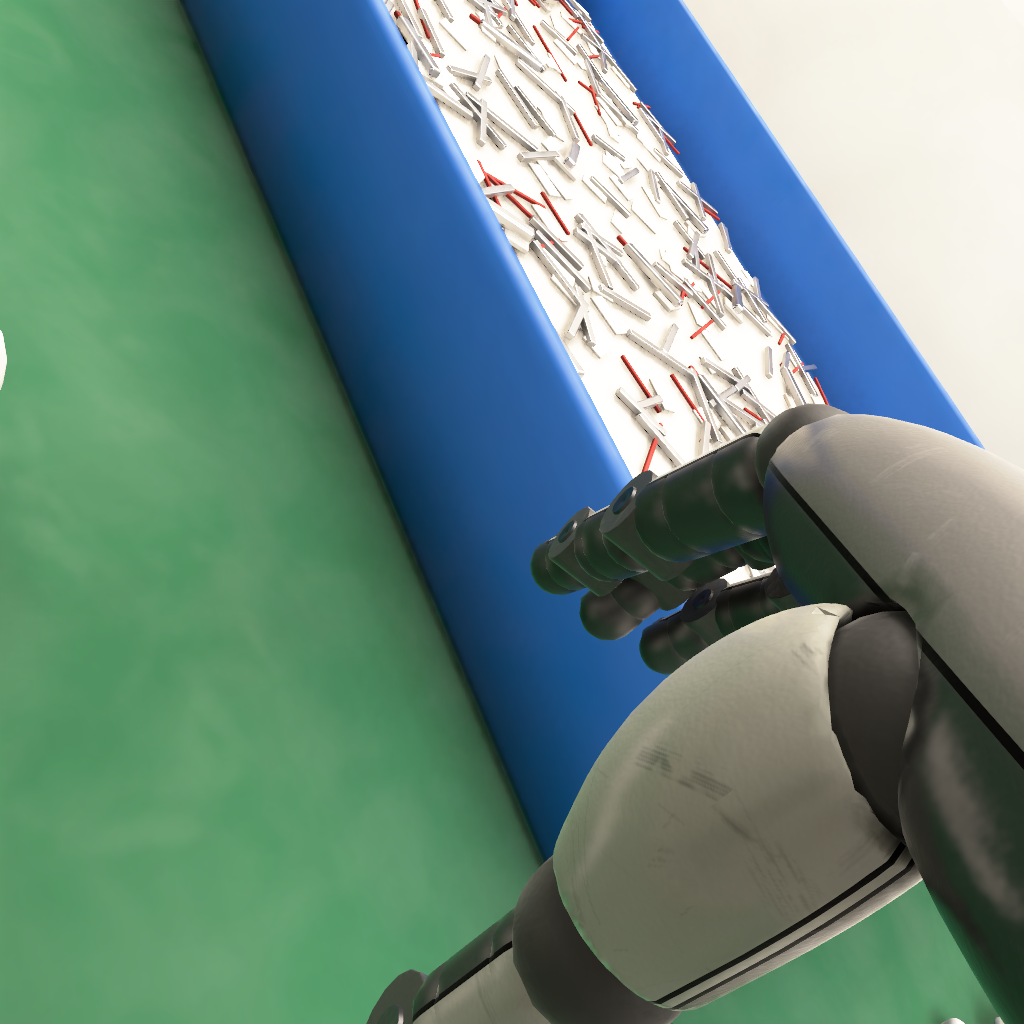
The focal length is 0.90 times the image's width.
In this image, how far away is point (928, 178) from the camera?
1.228 metres

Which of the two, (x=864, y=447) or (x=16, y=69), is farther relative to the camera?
(x=16, y=69)

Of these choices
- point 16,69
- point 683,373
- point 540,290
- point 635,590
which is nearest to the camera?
point 635,590

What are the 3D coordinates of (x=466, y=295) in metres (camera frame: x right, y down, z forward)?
(-0.015, -0.072, 0.310)

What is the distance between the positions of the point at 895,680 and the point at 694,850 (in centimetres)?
2.1

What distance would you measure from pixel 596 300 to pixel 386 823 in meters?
0.329

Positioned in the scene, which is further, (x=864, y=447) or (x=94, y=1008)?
(x=94, y=1008)

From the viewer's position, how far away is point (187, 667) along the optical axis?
24.7 cm

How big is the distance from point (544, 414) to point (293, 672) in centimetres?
10.8

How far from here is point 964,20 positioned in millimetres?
1199

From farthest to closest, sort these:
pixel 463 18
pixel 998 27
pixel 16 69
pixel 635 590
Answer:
1. pixel 998 27
2. pixel 463 18
3. pixel 16 69
4. pixel 635 590

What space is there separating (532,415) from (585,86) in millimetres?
528

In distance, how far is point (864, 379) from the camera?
750 millimetres

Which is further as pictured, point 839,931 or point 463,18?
point 463,18

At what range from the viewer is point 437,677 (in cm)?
30.8

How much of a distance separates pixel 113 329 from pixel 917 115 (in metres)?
1.245

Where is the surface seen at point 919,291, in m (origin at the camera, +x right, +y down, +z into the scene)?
(0.540, -0.292, 1.236)

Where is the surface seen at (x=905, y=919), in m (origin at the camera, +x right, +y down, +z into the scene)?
(0.183, 0.189, 0.434)

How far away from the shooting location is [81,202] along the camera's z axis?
31.2 cm

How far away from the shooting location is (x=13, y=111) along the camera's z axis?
0.313 m

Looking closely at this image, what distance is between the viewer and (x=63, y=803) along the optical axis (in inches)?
8.17

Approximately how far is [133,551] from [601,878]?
20.5cm

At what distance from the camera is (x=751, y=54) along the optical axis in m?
1.384
